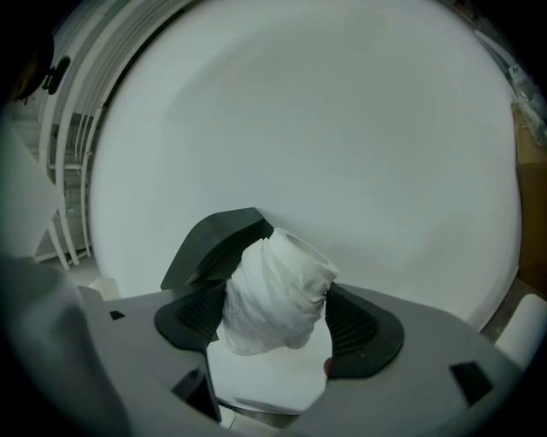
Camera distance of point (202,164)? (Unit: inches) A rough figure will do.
6 inches
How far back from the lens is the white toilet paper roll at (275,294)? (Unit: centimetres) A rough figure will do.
6 centimetres
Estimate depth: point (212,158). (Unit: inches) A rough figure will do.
6 inches
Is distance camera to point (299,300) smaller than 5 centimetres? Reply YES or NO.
NO
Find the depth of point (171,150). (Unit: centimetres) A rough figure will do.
17 centimetres
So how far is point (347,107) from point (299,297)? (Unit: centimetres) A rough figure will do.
20 centimetres
